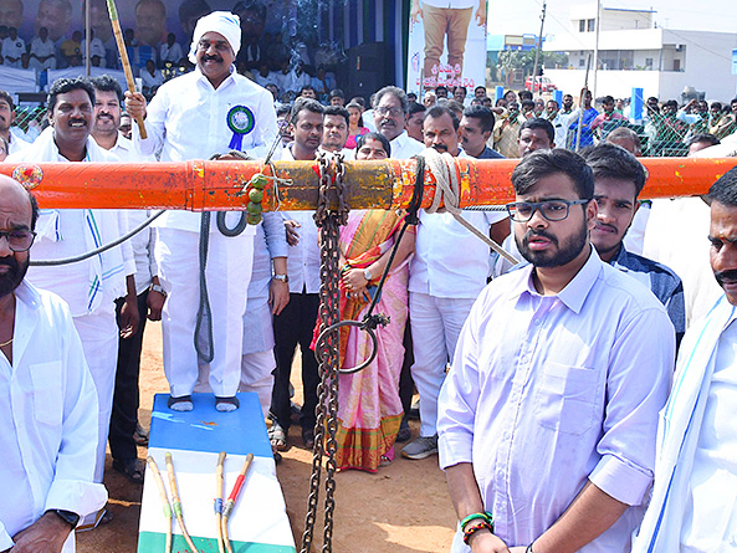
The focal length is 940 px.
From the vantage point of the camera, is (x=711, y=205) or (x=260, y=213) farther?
(x=260, y=213)

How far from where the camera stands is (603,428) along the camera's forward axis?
2689 mm

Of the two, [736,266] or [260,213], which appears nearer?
[736,266]

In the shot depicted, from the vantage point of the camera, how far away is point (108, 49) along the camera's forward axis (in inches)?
911

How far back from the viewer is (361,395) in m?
5.83

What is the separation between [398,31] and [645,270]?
18.6 metres

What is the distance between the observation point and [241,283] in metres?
5.56

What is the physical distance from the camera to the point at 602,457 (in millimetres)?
2674

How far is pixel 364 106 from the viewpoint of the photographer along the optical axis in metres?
19.6

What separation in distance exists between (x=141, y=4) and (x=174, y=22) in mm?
966

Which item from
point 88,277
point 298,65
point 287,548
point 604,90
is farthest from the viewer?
point 604,90

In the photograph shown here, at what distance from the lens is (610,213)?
336 cm

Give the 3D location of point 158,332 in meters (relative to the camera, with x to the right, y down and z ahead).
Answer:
(-2.01, 0.53, 8.87)

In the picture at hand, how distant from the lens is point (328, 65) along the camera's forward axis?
2234cm

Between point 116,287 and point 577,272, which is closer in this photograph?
point 577,272

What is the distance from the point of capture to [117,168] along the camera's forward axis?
2.96 metres

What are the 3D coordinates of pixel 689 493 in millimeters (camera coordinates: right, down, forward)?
(783, 533, 2435)

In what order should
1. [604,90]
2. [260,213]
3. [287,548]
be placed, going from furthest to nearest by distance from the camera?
[604,90]
[287,548]
[260,213]

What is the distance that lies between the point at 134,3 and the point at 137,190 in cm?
2189

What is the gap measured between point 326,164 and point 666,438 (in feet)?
4.05

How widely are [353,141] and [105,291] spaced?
24.9ft

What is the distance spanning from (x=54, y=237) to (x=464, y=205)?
2.57m

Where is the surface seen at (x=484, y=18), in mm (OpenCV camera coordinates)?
(2427, -5481, 20053)
